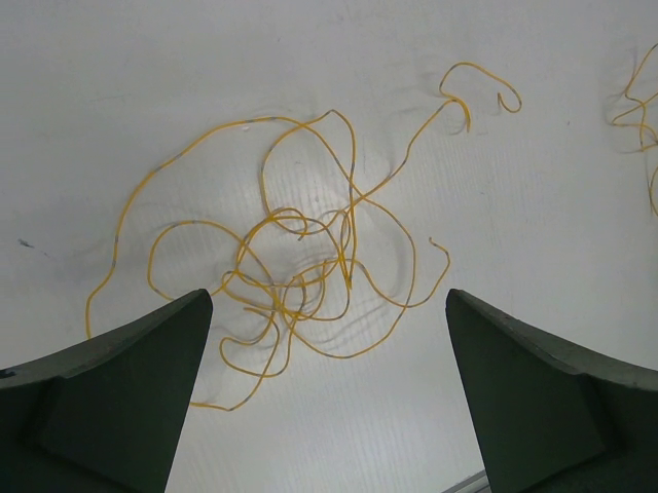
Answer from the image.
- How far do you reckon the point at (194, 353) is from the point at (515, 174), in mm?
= 270
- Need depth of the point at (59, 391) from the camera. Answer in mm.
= 68
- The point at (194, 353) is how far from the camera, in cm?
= 13.3
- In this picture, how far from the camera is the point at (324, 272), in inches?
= 10.4
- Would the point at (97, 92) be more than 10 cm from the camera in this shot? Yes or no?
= Yes.
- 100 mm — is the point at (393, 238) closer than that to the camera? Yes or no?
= No.
